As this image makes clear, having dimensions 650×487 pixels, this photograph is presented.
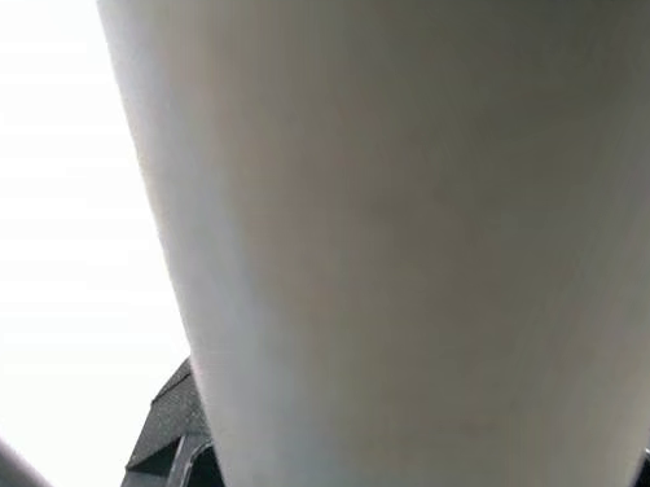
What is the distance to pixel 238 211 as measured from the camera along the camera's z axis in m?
0.05

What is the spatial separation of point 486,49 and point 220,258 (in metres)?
0.03

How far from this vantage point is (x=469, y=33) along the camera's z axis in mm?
40

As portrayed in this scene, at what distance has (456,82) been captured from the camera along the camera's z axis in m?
0.04

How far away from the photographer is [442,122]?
43 mm

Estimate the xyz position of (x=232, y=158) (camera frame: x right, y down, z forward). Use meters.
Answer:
(-0.009, -0.008, 0.048)

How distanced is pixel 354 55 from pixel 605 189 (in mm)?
25

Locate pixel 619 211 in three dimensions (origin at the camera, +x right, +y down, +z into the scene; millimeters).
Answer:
(27, -3, 47)

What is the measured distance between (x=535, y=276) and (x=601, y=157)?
0.48 inches

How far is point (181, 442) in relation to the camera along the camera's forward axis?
6.6 cm

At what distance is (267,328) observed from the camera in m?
0.06

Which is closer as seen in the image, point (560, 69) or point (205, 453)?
point (560, 69)

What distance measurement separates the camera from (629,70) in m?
0.04

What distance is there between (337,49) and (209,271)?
0.03 meters

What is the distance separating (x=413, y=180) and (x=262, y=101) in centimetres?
1.5

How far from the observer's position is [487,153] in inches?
1.73

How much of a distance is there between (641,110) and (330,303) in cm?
3.3

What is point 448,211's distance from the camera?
0.05 m

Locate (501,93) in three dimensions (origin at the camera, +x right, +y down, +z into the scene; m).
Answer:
(0.015, -0.012, 0.042)

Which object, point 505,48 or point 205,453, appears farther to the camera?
point 205,453
